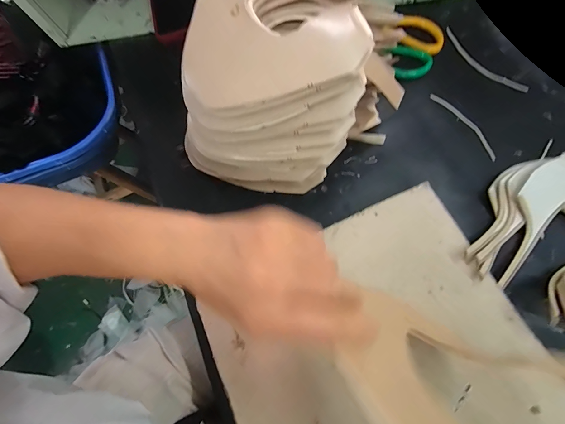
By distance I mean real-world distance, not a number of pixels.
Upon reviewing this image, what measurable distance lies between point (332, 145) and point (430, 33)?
0.276 meters

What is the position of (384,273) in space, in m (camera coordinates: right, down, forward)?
(0.109, 0.066, 0.306)

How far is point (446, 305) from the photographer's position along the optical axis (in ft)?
0.942

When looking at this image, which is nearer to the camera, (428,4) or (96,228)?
(96,228)

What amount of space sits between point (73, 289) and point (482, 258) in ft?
4.346

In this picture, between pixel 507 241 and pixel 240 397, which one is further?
pixel 507 241

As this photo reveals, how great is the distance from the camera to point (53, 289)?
3.599 ft

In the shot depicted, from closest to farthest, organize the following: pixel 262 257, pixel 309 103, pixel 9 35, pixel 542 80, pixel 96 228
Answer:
pixel 262 257, pixel 96 228, pixel 309 103, pixel 542 80, pixel 9 35

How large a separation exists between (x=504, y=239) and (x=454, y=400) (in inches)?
6.92

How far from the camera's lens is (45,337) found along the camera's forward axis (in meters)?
1.083

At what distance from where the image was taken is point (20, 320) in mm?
229

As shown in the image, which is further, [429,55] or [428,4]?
[428,4]

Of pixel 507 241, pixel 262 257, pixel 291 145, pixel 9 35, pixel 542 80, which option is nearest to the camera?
pixel 262 257

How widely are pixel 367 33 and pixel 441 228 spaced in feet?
0.706

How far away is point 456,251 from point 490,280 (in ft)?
0.140

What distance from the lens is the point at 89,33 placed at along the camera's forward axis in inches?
19.16

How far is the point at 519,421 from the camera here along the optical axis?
0.259 meters

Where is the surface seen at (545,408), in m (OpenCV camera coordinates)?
(0.236, 0.176, 0.255)

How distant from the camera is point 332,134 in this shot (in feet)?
0.939

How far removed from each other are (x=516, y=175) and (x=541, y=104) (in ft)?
0.428

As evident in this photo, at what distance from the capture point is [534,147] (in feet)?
1.172

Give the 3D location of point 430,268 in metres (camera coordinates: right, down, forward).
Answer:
(0.159, 0.061, 0.306)

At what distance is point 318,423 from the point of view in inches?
10.52
